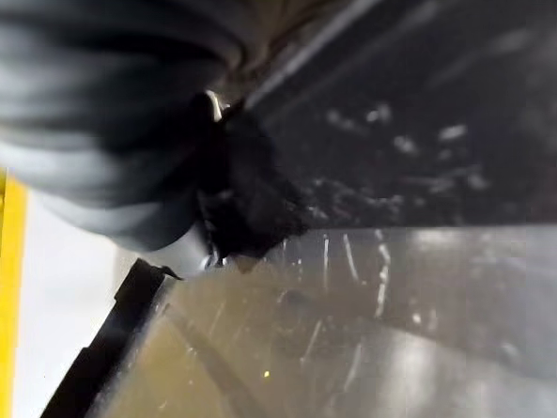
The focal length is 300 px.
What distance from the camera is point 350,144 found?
0.061m

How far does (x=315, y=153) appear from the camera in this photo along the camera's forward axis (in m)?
0.065

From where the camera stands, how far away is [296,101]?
5.7 centimetres

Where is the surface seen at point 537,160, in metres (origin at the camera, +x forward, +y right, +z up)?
(0.051, 0.043, 0.008)

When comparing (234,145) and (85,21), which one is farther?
(234,145)

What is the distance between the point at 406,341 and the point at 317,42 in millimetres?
59

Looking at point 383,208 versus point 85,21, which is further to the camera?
point 383,208

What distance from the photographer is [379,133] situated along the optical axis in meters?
0.057

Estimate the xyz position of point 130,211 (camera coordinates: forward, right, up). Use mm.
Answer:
(70, -35, -1)

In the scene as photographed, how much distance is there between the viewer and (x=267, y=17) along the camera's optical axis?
55 mm

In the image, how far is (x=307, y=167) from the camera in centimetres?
6.8

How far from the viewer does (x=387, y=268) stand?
71 mm

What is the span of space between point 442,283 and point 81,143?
7.6 centimetres

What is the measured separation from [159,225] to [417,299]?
0.210 ft

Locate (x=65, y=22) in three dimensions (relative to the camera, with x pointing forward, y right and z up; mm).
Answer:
(40, -28, 25)

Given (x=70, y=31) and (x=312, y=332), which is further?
(x=312, y=332)

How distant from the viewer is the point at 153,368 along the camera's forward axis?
0.358 ft

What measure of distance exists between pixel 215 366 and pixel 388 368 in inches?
2.10

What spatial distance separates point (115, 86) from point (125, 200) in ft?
0.090

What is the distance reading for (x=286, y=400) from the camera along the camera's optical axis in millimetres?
70

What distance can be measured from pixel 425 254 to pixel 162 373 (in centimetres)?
9.8
